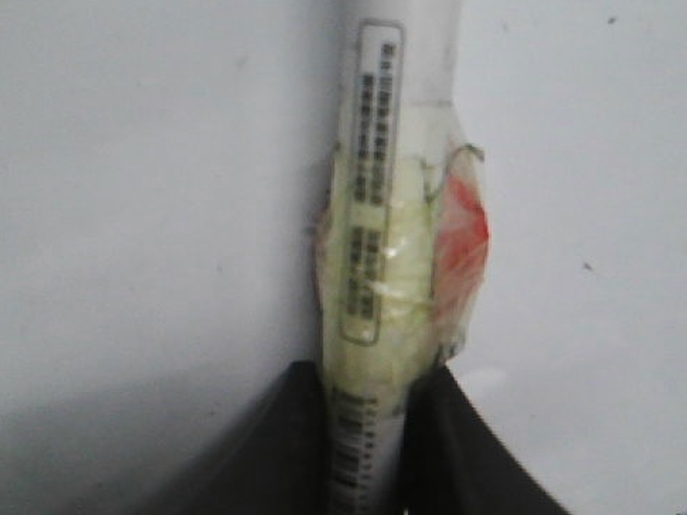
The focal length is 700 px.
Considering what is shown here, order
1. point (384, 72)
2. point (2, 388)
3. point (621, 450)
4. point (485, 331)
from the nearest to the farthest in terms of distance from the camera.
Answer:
point (384, 72), point (2, 388), point (485, 331), point (621, 450)

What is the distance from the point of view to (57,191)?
0.098 m

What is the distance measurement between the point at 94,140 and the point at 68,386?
1.55 inches

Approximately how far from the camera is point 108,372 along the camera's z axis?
0.111 metres

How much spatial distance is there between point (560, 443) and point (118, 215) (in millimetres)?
104

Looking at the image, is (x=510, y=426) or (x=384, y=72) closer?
(x=384, y=72)

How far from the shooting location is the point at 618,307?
0.461 feet

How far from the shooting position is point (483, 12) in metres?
0.111

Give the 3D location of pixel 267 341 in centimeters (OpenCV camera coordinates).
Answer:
(-1.2, 1.4, 11.5)

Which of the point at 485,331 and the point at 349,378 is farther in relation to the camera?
the point at 485,331

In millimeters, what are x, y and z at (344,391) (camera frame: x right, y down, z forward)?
(0, 18, 98)

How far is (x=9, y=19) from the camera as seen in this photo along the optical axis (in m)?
0.088

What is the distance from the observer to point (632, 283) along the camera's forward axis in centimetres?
13.9

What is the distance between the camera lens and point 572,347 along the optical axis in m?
0.142

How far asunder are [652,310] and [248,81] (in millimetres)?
96

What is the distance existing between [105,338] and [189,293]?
0.014m

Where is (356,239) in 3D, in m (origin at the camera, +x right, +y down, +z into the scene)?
(0.002, -0.002, 0.091)

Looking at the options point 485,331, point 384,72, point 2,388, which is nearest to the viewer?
point 384,72

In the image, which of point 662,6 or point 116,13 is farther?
point 662,6

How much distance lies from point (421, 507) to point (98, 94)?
0.234 ft

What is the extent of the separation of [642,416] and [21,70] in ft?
0.450

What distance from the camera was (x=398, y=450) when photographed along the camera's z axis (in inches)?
4.03

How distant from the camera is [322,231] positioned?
9.7 cm
